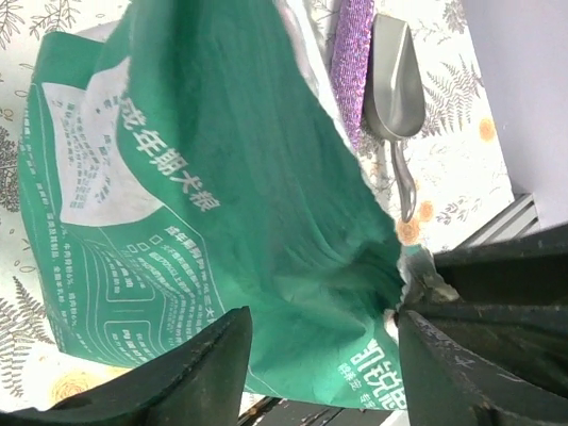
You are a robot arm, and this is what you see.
(1) need to line the fingers up with the metal scoop, which way, left or right?
Solution: Right
(2) From the tips of the fingers, how far forward along the approach axis is the metal scoop? No need to be exact.
Solution: About 16 inches
